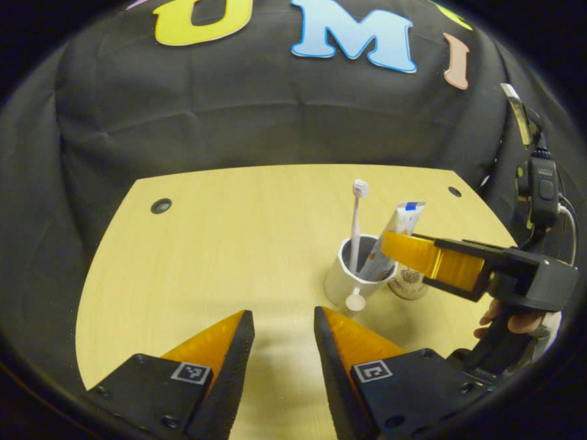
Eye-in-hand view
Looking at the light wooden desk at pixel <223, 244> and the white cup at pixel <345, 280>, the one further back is the light wooden desk.
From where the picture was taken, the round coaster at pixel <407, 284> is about 35.3 centimeters away.
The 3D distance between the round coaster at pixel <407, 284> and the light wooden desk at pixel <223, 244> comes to 38.5 centimeters.
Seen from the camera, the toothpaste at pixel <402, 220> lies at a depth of 20.3 centimeters.
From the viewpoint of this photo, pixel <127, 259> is 35.2 centimeters away.
